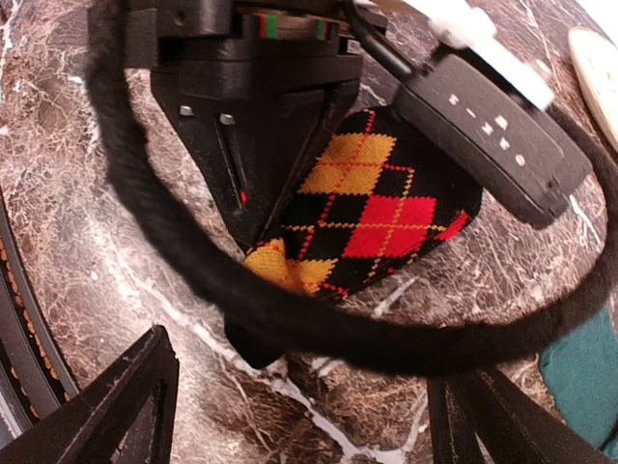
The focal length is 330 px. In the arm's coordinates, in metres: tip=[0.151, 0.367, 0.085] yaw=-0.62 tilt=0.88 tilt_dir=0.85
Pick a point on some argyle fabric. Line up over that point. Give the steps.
Argyle fabric: at (382, 197)
Going straight down, the gripper lands at: (284, 337)
Gap right in the image ≈ 0.046 m
Gap up in the image ≈ 0.068 m
Image right, in the arm's axes = (cos(yaw), sin(yaw)) = (cos(-0.62), sin(-0.62)) = (0.814, -0.581)
Image up, in the arm's axes = (-sin(yaw), cos(yaw)) = (0.581, 0.814)
Move = gap right × image right + gap up × image up = 0.046 × (0.814, -0.581) + 0.068 × (0.581, 0.814) = (0.077, 0.029) m
Goal = tip + move = (0.151, 0.367) + (0.077, 0.029) = (0.228, 0.396) m
Distance to move = √(0.077² + 0.029²) = 0.082 m
Lined up before moving (within 0.02 m)? 0.082 ≥ 0.02, so no
